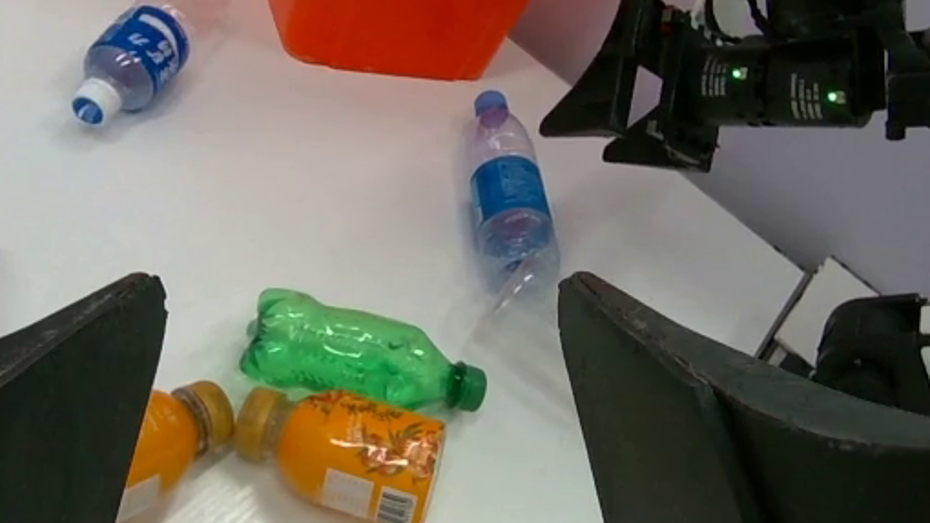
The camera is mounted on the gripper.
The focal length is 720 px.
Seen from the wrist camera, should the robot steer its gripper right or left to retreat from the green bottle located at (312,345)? Right.
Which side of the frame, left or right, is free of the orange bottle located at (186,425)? Right.
